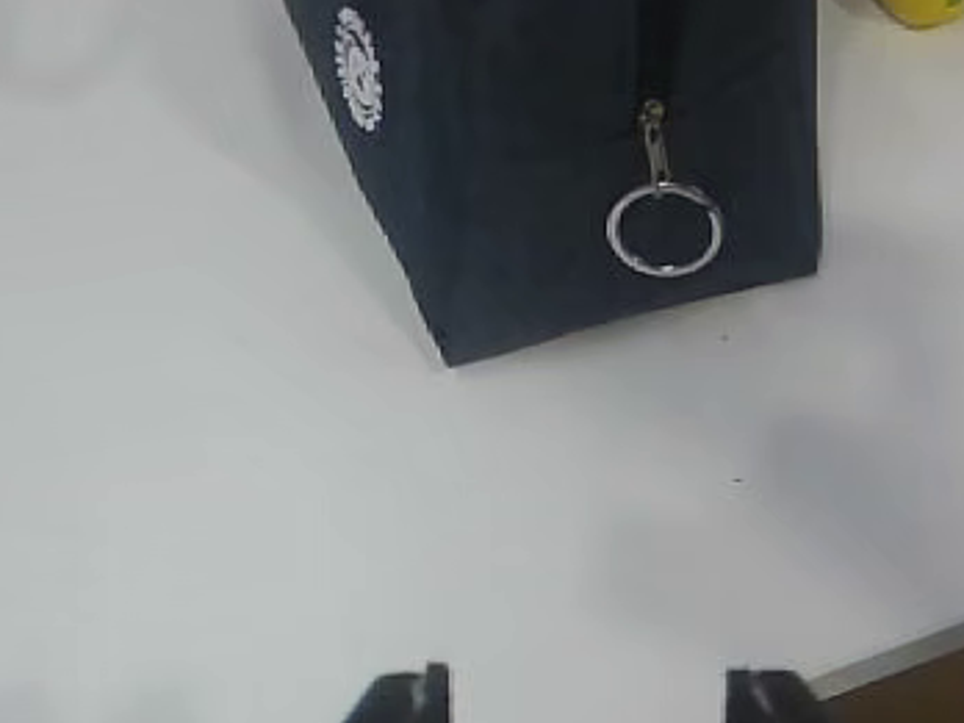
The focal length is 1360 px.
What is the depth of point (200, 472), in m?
0.44
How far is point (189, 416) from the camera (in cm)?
45.4
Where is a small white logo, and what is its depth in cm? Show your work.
Location: (355, 65)
Edge pixels: (348, 6), (366, 132)
Size in the image = sqrt((366 - 348)^2 + (132 - 6)^2) = 127 px
Real size: about 4.0 cm
Distance from the camera = focal length * real size / size in the image = 1360 * 4.0 / 127 = 42.8 cm
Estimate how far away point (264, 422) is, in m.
0.45
